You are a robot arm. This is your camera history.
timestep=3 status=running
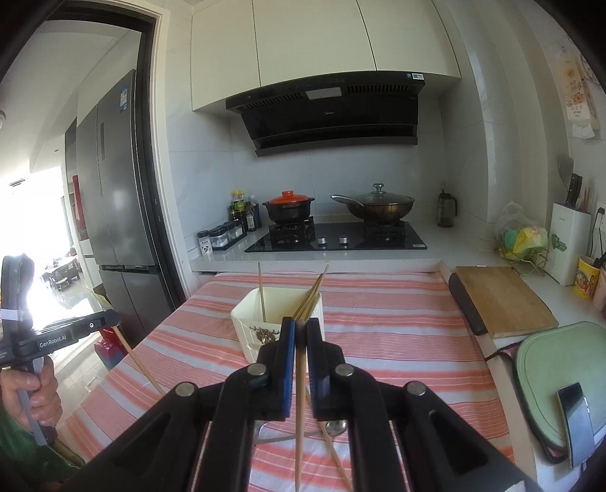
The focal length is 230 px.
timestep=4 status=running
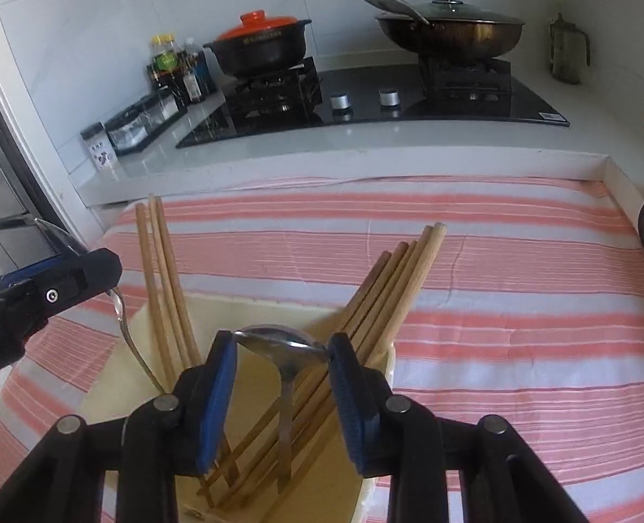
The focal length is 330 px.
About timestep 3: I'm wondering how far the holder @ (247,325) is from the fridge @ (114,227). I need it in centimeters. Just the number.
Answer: 114.7
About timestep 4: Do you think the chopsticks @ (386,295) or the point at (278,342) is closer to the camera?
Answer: point at (278,342)
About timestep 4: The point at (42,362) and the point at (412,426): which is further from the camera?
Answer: point at (42,362)
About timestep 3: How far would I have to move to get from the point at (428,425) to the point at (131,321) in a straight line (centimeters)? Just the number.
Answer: 179.4
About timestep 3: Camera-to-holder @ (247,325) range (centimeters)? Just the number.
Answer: 41.0
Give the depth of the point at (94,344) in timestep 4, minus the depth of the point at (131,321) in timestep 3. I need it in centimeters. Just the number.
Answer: -97.4
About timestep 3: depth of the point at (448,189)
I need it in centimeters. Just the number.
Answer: 102.8
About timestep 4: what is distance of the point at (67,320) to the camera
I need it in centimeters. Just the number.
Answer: 36.0
